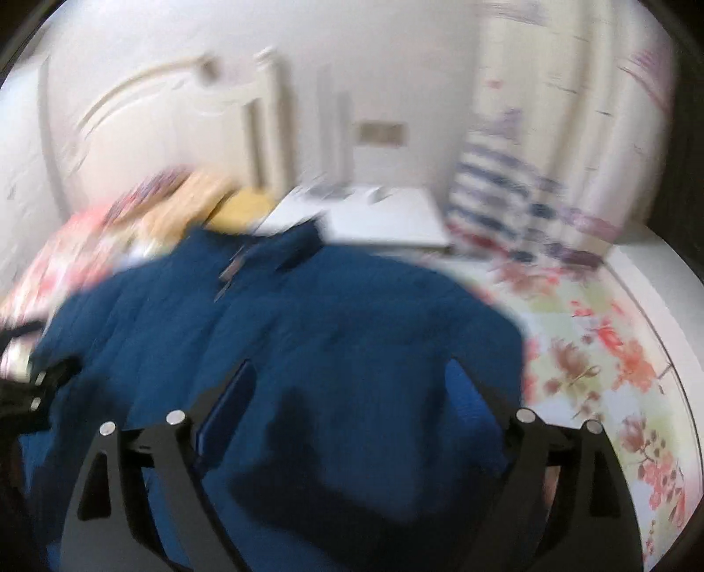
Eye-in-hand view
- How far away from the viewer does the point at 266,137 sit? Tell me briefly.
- The point at 266,137 appears at a camera distance of 86.3 cm.
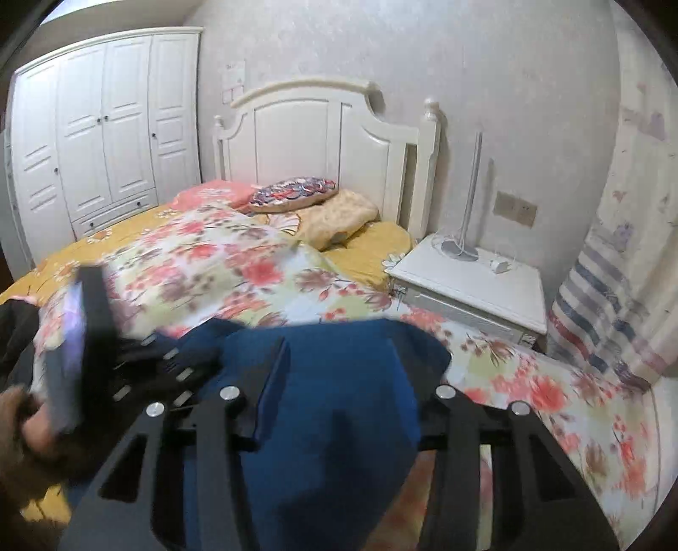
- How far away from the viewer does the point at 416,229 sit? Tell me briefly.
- The point at 416,229 appears at a camera distance of 107.9 cm.
